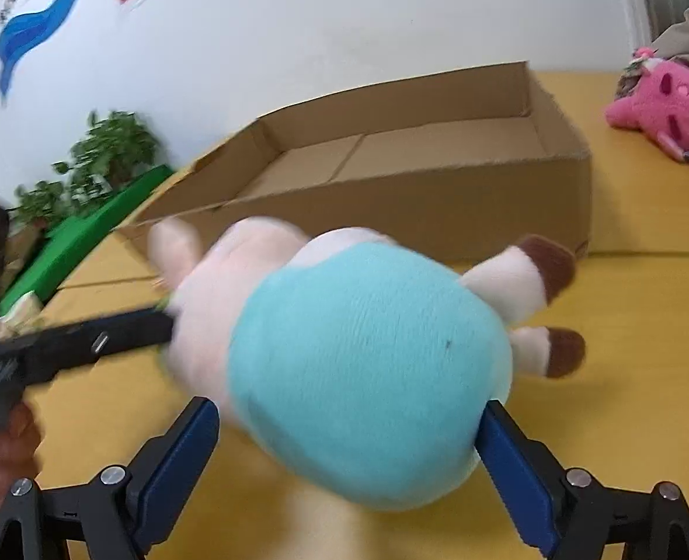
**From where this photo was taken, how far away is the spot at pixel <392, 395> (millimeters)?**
97 millimeters.

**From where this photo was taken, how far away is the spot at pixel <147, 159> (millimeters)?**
1232 millimeters.

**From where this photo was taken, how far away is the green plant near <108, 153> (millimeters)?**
1077 millimeters.

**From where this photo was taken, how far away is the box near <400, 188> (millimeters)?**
213 millimeters.

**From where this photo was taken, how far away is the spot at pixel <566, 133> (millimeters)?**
210 millimeters.

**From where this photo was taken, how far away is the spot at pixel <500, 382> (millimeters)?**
105 millimeters.

